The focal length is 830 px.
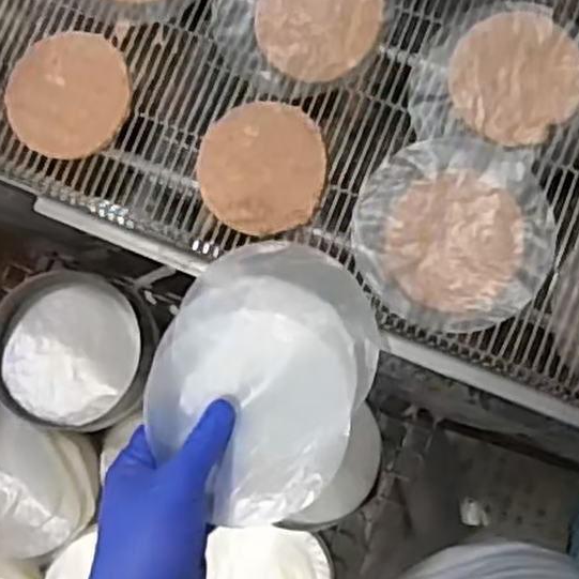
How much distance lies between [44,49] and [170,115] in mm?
98

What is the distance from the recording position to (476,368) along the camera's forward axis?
1.652 ft

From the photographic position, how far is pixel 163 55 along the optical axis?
56.4cm

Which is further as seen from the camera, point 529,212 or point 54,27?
point 54,27

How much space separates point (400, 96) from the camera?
1.757 feet

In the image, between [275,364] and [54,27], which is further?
[54,27]

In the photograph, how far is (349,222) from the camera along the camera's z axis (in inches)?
20.78

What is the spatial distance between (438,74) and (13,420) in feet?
1.691

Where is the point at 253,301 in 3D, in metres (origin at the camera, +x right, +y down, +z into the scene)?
(-0.021, 0.007, 0.494)

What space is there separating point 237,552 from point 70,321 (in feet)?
0.896

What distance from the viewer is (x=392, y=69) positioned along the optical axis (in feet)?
1.764

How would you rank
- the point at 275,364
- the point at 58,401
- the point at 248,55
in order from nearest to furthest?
the point at 275,364
the point at 248,55
the point at 58,401

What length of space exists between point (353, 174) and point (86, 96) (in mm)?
188

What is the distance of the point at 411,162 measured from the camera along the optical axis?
527mm

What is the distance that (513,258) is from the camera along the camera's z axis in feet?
1.668

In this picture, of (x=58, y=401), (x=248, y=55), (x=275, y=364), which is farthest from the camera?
(x=58, y=401)

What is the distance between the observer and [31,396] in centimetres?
79.7

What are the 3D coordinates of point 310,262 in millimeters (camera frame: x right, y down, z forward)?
(13, -16, 487)

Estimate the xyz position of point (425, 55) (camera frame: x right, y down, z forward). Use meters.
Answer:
(0.090, -0.155, 0.535)

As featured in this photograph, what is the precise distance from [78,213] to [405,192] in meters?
0.220

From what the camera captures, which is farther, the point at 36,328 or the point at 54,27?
the point at 36,328

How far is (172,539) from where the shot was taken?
17.80 inches

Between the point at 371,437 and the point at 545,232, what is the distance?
0.989 ft
